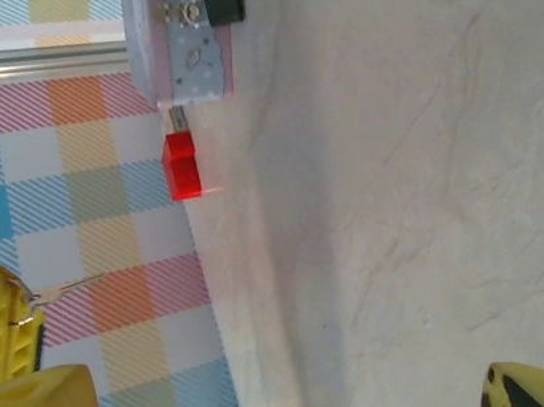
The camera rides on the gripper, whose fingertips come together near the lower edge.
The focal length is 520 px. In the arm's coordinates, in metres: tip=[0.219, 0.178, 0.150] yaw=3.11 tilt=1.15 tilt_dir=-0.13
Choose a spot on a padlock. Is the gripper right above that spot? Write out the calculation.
Padlock: at (212, 4)
Going straight down, the gripper lands: right of the image
Offset right in the image ~ -0.379 m
Offset up in the image ~ 0.060 m
Image right, in the arm's axes = (cos(yaw), sin(yaw)) = (cos(3.11), sin(3.11)) = (-1.000, 0.032)
Image up, in the arm's axes = (-sin(yaw), cos(yaw)) = (-0.032, -1.000)
Move = offset right * image right + offset up * image up = -0.379 * (-1.000, 0.032) + 0.060 * (-0.032, -1.000) = (0.377, -0.072) m
Target = tip + move = (0.219, 0.178) + (0.377, -0.072) = (0.596, 0.106) m
Length of the move = sqrt(0.377**2 + (-0.072)**2) = 0.384 m
Lined up (within 0.02 m)? 0.384 >= 0.02, so no
